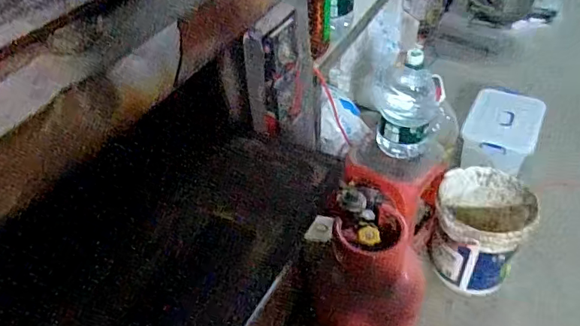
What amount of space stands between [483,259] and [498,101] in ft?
2.591

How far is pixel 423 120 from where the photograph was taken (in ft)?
5.026

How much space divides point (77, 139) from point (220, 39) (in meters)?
0.349

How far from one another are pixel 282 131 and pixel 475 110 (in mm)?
1265

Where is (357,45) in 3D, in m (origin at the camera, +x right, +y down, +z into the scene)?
(0.343, -0.593, 2.328)

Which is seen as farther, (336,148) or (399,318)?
(336,148)

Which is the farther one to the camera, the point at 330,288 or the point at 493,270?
the point at 493,270

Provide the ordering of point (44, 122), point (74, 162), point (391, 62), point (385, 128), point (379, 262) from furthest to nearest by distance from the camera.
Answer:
1. point (391, 62)
2. point (385, 128)
3. point (379, 262)
4. point (74, 162)
5. point (44, 122)

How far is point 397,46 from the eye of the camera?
7.867 feet

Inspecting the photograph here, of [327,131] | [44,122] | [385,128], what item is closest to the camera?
[44,122]

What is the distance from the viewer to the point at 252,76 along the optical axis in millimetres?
1058

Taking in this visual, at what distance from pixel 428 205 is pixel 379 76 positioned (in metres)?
0.859

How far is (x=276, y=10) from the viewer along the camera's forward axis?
1.038 m

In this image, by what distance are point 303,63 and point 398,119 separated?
0.456 m

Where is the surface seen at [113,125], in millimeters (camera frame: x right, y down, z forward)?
(-268, -57, 701)

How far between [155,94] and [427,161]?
1058 mm

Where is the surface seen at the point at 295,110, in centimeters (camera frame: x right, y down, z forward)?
(1.6, -14.8, 130.3)

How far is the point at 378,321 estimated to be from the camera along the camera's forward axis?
1.331 metres

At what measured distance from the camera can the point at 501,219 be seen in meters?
1.744

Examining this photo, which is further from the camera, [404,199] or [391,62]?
[391,62]

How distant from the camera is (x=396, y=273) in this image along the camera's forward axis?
1.279m

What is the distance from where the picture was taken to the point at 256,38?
1014 millimetres

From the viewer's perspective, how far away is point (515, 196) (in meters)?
1.621
